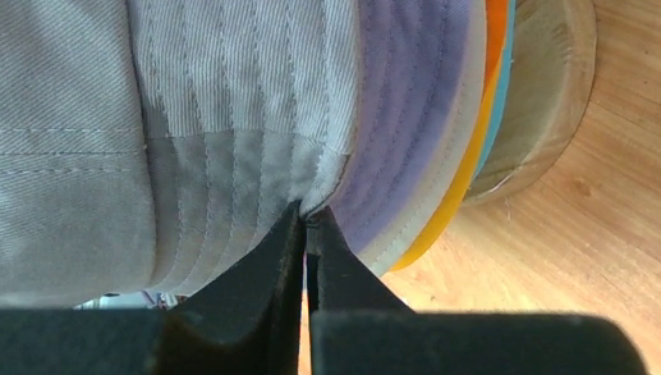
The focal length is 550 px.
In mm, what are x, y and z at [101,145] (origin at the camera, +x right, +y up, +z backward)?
(-49, 9, -117)

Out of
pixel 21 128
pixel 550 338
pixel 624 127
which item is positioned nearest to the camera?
pixel 550 338

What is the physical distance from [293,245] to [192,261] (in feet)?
0.16

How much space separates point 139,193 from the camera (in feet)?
0.41

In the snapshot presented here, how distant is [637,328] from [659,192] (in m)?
0.06

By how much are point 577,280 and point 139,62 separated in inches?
8.56

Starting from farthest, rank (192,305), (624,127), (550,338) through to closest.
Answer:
(624,127), (192,305), (550,338)

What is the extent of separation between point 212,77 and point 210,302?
5.5 centimetres

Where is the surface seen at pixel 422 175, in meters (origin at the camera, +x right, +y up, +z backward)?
(0.026, 0.004, -0.156)

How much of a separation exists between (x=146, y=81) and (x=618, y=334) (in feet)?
0.34

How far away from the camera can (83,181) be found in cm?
12.0

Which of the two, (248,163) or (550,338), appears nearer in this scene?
(550,338)

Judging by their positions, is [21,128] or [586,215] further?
[586,215]

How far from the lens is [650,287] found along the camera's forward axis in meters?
0.23

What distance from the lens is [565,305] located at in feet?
0.85

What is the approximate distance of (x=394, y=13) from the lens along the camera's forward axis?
0.14 m

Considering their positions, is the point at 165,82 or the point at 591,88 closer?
the point at 165,82

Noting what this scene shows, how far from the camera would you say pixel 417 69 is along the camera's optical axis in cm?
14.4

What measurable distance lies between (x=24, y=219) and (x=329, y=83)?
0.07 meters

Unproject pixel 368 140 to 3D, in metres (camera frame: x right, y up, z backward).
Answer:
(0.010, 0.013, -0.145)

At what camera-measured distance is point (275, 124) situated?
126 millimetres

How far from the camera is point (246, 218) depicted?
0.467 feet

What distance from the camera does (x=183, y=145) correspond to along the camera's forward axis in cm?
12.4
